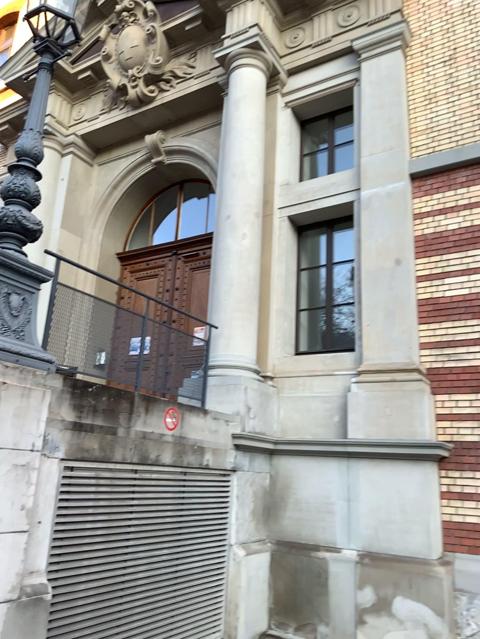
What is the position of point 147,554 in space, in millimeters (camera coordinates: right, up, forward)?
(-719, -1900, 4164)

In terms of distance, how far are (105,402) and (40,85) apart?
2543mm

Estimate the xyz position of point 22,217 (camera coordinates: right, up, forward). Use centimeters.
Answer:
(-156, 69, 381)

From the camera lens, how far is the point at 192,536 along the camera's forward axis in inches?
184

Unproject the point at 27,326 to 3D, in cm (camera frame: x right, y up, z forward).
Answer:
(-145, -10, 363)

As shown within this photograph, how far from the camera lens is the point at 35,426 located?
10.8 feet

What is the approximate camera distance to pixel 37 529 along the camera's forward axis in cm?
329

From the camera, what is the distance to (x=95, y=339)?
458 cm

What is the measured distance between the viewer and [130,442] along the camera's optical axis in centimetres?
413

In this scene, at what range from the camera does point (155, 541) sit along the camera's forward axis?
4254 mm

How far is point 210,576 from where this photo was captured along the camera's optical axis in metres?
4.83

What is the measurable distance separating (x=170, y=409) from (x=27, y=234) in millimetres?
1822

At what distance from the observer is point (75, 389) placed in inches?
145

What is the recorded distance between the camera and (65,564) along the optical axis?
351cm
